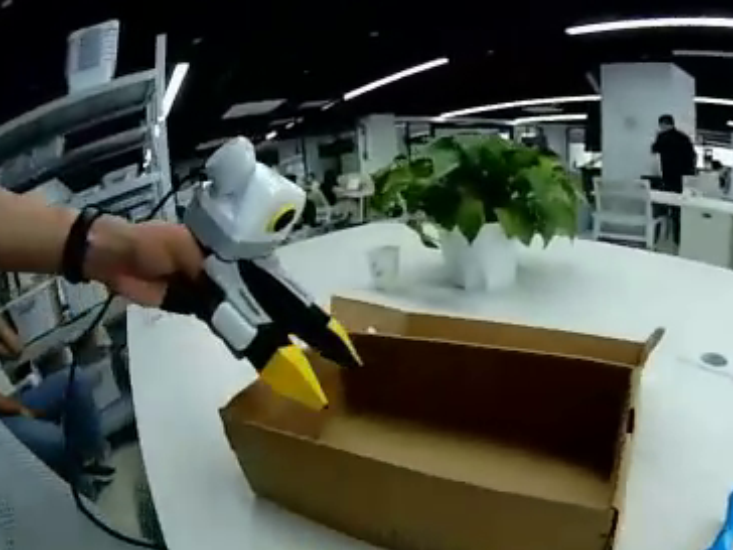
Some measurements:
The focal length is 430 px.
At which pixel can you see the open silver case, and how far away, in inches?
Not found.

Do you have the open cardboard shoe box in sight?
Yes.

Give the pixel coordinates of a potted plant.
(486, 192)

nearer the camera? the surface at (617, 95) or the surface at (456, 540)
surface at (456, 540)

